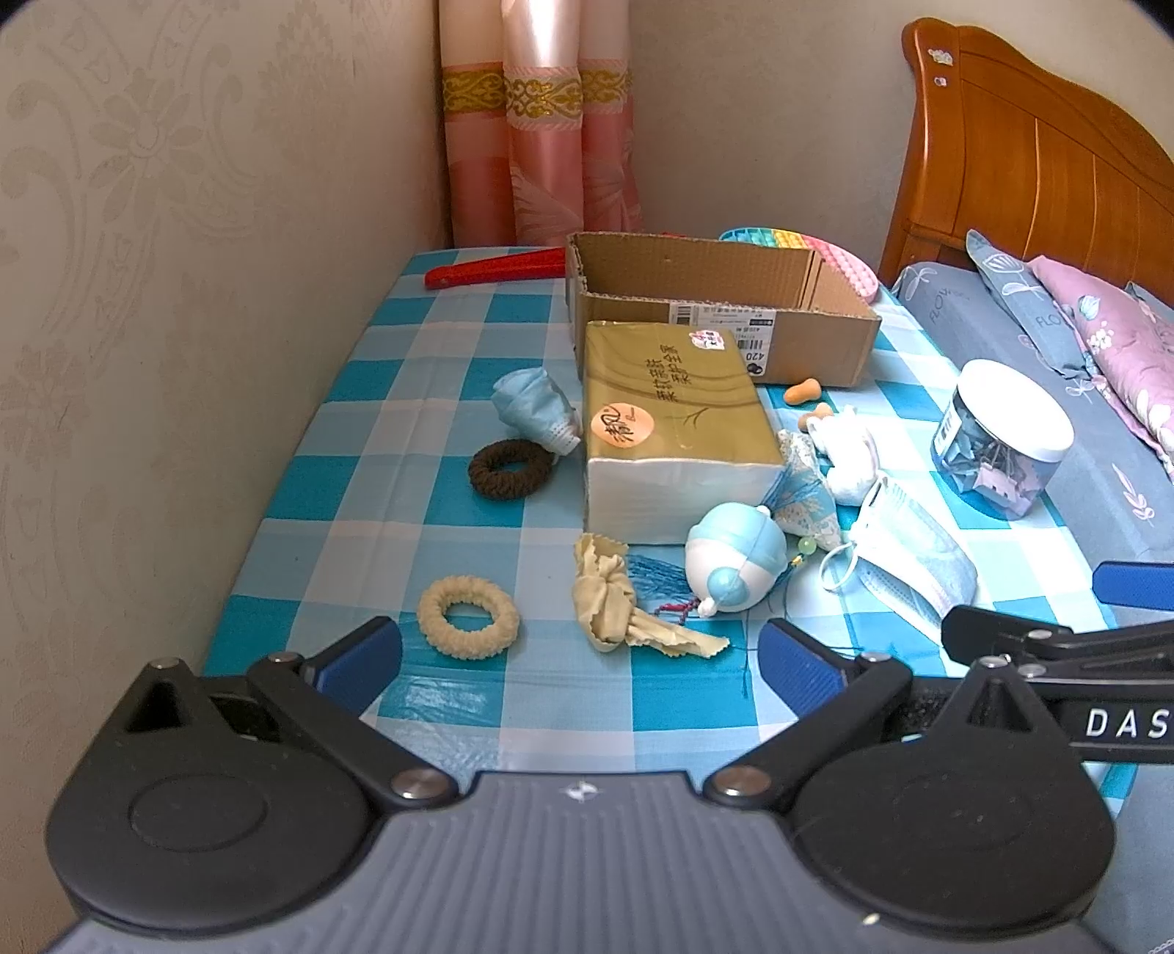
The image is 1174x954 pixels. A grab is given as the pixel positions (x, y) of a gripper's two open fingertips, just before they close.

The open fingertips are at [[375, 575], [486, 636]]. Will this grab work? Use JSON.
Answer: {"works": false, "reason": "finger_hits_object"}

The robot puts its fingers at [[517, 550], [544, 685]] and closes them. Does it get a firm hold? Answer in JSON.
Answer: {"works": false, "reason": "slips"}

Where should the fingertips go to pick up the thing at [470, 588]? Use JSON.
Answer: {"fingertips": [[401, 641], [537, 603]]}

